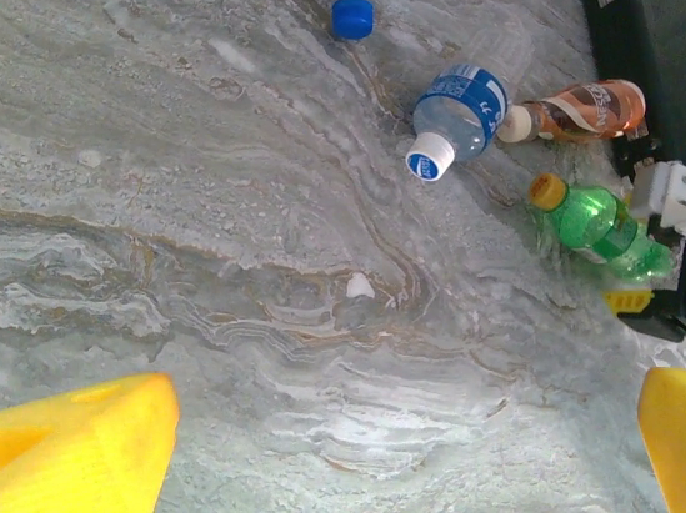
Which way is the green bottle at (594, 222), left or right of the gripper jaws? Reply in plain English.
With the gripper as reference, the green bottle at (594, 222) sits to the right.
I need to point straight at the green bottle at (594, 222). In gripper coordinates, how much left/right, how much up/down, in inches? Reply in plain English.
The sideways and vertical offset from the gripper's axis to the green bottle at (594, 222) is 6.3 inches to the right and 4.4 inches down.
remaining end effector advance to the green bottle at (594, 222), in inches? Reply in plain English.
The approach-axis offset between the TCP and the green bottle at (594, 222) is 11.8 inches.
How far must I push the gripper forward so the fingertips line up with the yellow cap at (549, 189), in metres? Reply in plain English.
The remaining forward travel before the fingers are even with the yellow cap at (549, 189) is 0.316 metres.
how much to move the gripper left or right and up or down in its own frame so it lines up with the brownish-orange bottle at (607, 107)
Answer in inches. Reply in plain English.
The sideways and vertical offset from the gripper's axis to the brownish-orange bottle at (607, 107) is 7.6 inches to the right and 1.4 inches down.
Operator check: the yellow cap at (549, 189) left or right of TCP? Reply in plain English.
The lateral correction needed for the yellow cap at (549, 189) is to the right.
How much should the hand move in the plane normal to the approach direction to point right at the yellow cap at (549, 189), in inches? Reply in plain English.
To line the gripper up with the yellow cap at (549, 189) in its own frame, it should move 4.8 inches to the right and 3.5 inches down.
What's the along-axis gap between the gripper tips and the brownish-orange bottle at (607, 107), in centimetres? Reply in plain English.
In the gripper's forward direction, the gap from the tips to the brownish-orange bottle at (607, 107) measures 39.4 centimetres.
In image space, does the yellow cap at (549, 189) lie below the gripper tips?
No.
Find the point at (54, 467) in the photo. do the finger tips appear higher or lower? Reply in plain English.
The finger tips are higher in the photo.
